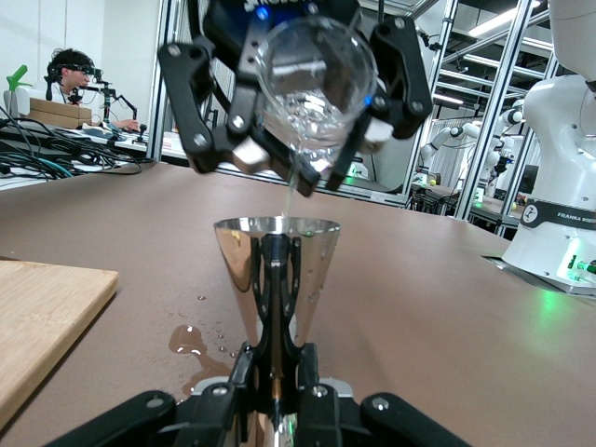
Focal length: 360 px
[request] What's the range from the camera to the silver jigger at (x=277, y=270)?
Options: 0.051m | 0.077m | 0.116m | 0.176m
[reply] 0.116m
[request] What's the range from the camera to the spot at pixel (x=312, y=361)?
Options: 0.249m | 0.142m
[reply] 0.142m
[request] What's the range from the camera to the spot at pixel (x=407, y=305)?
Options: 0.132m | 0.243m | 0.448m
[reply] 0.448m
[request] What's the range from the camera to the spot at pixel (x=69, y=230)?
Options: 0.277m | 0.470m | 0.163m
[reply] 0.470m
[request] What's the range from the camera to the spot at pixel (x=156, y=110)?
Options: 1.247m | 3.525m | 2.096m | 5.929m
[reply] 1.247m
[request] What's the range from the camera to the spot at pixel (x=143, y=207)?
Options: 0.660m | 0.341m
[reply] 0.660m
